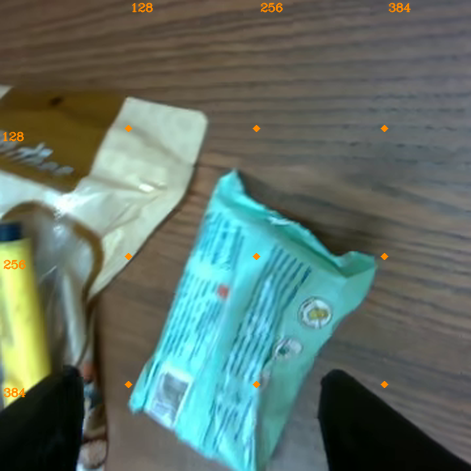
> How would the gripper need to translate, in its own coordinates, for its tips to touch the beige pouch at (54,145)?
left 0.072 m, up 0.026 m, forward 0.126 m
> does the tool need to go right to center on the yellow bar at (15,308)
nope
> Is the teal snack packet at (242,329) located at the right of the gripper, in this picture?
yep
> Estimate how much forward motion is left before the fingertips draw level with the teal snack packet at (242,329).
0.069 m
